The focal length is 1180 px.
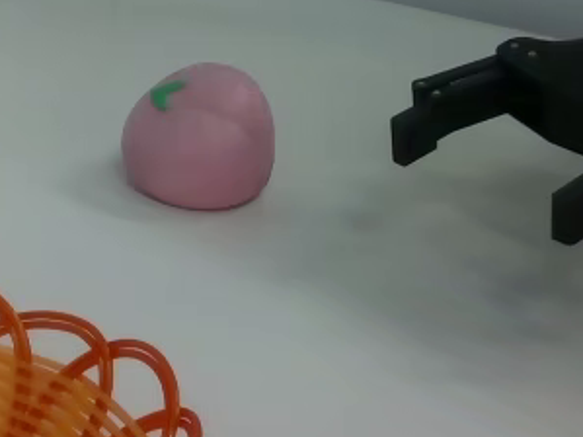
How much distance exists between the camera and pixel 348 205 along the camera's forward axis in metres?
0.495

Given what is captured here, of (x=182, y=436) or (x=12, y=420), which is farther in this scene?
(x=182, y=436)

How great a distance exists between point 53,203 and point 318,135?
6.49 inches

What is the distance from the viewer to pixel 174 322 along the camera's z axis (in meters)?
0.378

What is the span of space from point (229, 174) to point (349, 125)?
0.150 metres

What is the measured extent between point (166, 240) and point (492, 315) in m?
0.116

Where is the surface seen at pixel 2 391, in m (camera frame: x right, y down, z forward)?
(-0.069, 0.042, 0.284)

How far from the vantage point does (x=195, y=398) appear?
0.341 meters

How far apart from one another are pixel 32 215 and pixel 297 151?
15.2 cm

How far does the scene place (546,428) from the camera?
36.2 cm

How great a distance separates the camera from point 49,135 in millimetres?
513

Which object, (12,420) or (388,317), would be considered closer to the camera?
(12,420)

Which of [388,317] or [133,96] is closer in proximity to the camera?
[388,317]

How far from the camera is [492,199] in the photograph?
526 millimetres

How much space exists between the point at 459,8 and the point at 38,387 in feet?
2.045

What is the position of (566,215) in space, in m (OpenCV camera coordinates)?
(0.090, -0.002, 0.408)

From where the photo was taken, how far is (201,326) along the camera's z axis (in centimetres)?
38.0

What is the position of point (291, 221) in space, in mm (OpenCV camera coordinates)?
(0, 1, 470)

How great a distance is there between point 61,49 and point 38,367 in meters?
0.374

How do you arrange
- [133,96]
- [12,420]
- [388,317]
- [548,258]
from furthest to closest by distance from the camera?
[133,96], [548,258], [388,317], [12,420]

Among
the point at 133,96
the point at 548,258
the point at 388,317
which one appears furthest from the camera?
the point at 133,96

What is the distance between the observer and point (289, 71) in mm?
667

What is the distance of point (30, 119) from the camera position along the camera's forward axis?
1.731 feet
